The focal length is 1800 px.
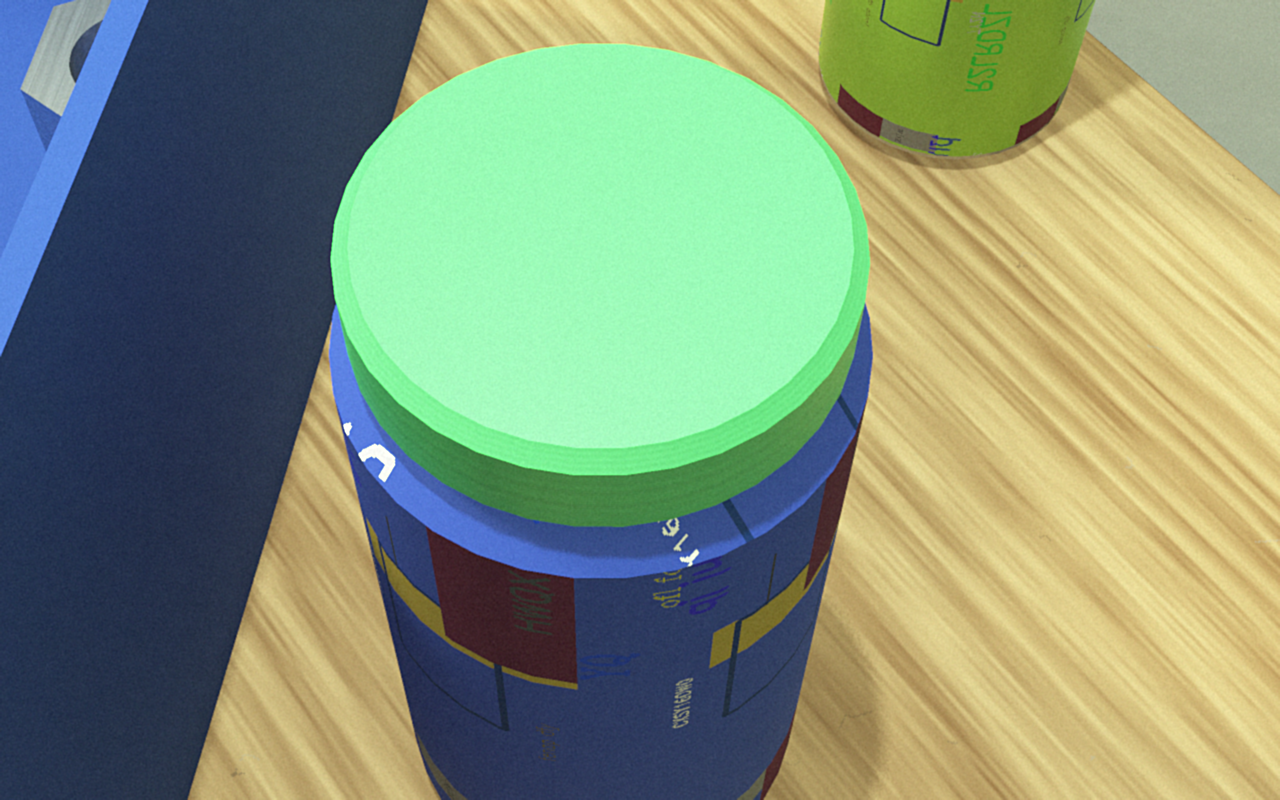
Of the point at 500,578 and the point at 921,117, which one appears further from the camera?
the point at 921,117

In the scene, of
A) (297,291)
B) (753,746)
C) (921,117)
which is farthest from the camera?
(921,117)

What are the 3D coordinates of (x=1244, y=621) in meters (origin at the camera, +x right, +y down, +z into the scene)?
(0.107, 0.039, 0.320)

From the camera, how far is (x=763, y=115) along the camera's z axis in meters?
0.20

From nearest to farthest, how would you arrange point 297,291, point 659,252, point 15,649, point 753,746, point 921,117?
1. point 659,252
2. point 15,649
3. point 753,746
4. point 297,291
5. point 921,117

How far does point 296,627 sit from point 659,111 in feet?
0.48

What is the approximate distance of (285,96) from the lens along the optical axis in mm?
299

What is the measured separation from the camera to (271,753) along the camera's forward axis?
30.4cm

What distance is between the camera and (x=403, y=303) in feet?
0.62

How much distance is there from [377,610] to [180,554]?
50mm

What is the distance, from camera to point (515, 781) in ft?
0.84

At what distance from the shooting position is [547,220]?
0.645 ft

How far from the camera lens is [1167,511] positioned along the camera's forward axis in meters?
0.33

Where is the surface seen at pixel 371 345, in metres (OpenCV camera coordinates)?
(-0.028, -0.006, 0.188)

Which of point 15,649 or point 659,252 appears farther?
point 15,649

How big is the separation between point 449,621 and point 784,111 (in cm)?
7.3

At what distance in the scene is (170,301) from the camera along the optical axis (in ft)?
0.84

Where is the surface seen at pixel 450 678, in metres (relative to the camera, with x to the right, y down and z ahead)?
(-0.025, 0.036, 0.235)

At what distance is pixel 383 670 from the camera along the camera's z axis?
1.025 ft

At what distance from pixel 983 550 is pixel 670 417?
157 mm

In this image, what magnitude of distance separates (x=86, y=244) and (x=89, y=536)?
40 mm

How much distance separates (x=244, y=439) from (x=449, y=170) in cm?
11.7
